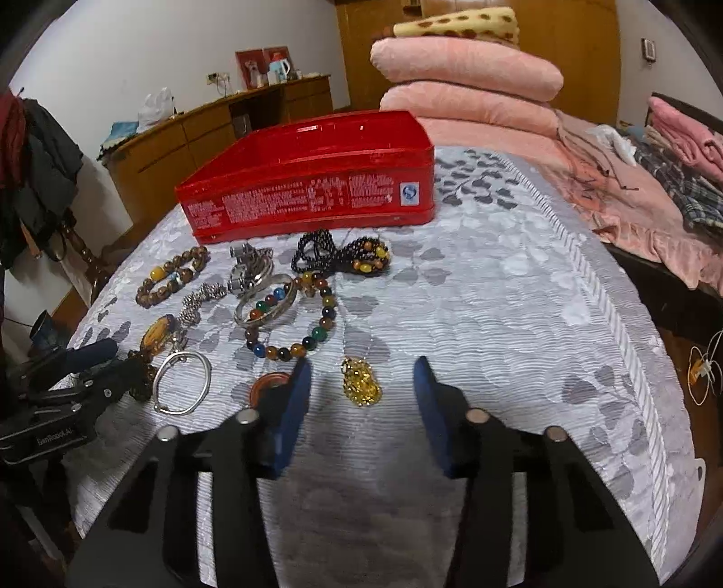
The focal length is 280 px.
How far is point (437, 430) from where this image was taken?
0.078 meters

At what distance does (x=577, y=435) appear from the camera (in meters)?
0.094

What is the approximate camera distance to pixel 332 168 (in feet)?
0.652

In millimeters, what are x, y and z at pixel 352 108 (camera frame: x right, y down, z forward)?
(-144, -2733, 3375)

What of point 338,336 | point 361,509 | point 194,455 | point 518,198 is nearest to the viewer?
point 194,455

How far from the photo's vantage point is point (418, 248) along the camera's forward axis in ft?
0.690

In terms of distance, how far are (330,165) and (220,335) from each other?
14.8 cm

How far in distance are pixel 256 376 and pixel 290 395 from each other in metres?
0.071

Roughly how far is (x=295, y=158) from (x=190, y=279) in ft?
0.923

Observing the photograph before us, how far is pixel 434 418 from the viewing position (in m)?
0.082

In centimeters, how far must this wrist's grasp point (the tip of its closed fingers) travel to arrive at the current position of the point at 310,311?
6.6

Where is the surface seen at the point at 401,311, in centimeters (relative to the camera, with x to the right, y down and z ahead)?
(2.4, 0.9, 16.8)

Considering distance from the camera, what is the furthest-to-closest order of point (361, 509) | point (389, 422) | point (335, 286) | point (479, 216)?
point (479, 216) > point (335, 286) > point (389, 422) > point (361, 509)

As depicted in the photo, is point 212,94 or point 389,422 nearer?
point 389,422

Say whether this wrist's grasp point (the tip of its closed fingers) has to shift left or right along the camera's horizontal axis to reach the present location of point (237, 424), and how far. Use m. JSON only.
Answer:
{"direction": "left", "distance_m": 0.038}

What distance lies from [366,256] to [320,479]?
0.140 meters

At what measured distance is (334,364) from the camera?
0.486 feet

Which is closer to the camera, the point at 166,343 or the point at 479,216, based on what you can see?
the point at 166,343

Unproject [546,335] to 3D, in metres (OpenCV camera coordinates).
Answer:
(0.112, 0.023, 0.141)

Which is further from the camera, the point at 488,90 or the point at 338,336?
the point at 488,90

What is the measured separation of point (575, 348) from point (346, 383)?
5.38 inches

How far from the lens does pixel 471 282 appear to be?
179 millimetres

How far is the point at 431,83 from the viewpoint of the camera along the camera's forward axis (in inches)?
27.53

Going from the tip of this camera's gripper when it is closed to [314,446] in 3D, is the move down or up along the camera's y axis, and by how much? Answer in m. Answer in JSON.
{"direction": "down", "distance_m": 0.034}

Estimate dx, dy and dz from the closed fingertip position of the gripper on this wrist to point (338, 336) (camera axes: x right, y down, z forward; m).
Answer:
(-0.015, -0.013, 0.032)

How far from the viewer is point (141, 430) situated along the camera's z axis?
0.119m

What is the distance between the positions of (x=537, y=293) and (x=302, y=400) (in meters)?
0.163
